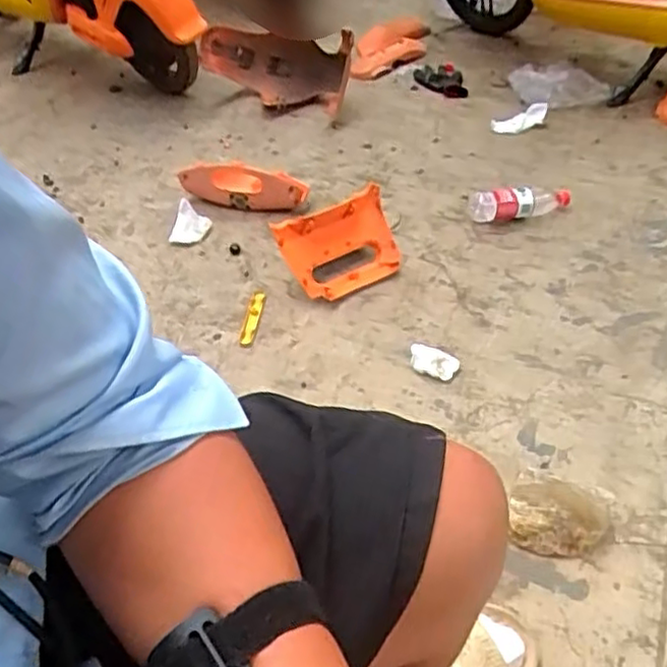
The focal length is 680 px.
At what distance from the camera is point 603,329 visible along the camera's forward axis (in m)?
1.244

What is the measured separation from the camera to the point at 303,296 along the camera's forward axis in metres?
1.314

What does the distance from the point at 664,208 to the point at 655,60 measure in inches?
27.50

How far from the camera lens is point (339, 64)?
5.395 feet

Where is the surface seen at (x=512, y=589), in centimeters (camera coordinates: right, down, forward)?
(23.3, 33.2, 88.2)

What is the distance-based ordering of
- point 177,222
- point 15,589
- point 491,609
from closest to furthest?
1. point 15,589
2. point 491,609
3. point 177,222

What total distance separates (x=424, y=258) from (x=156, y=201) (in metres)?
0.638

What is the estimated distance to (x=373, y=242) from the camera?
135.8 centimetres

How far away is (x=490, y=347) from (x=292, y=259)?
1.330ft

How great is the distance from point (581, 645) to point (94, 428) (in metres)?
0.743

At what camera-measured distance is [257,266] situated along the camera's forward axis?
1.367 m

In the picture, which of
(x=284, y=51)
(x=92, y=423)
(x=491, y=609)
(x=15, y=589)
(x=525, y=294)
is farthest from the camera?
(x=284, y=51)

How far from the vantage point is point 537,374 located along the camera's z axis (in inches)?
45.59

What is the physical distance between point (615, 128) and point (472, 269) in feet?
2.465

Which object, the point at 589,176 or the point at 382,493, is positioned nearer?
the point at 382,493

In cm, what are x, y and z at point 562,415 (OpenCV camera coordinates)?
(36.9, 13.2, 109.2)

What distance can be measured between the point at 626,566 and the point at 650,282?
64.4 centimetres

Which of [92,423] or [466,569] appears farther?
[466,569]

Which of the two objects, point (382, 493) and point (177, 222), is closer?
point (382, 493)

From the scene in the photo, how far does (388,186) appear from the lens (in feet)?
5.138

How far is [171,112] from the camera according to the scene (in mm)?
1798

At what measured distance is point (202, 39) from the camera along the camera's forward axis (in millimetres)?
1669

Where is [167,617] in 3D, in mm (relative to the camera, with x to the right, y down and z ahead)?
(-72, 123, 293)
